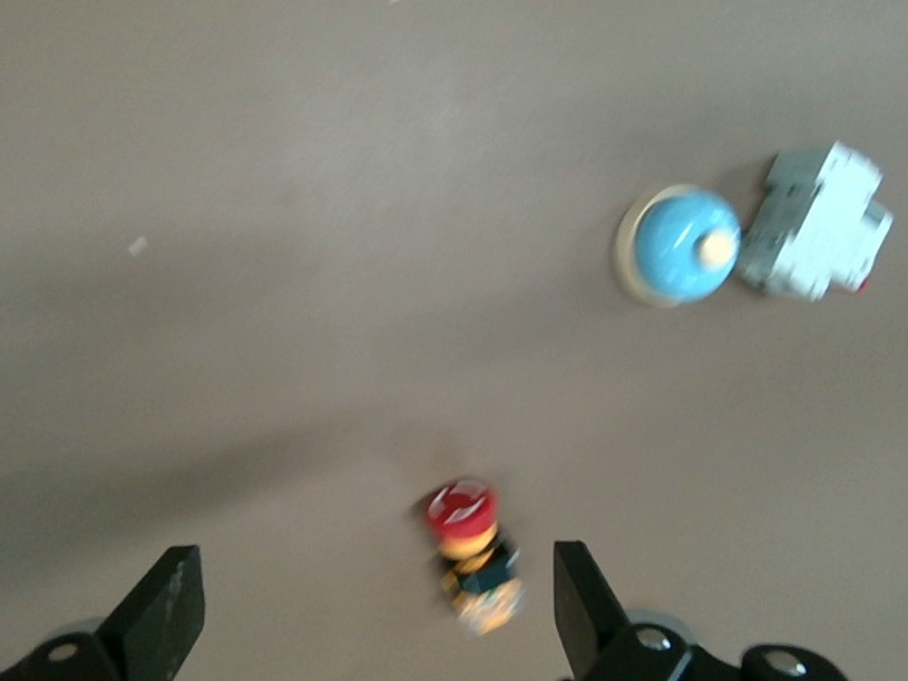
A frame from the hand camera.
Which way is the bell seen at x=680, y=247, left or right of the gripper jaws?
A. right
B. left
A. right
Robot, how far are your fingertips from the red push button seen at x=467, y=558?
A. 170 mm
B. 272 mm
A. 170 mm
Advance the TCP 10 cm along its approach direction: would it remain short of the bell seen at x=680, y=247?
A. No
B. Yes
B. Yes
